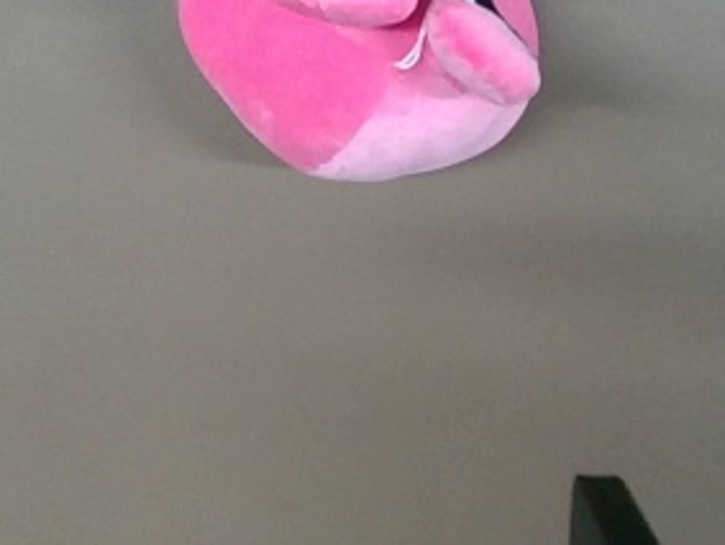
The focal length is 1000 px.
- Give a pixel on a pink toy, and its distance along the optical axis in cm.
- column 359, row 31, 42.1 cm
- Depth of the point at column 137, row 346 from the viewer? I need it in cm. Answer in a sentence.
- The distance between the lens and the point at column 137, row 346 is 62.2 cm.
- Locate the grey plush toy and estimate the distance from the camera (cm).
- I can't find the grey plush toy in this picture.
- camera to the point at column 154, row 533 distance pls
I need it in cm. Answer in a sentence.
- Measured from the camera, the point at column 154, row 533 is 66.4 cm away.
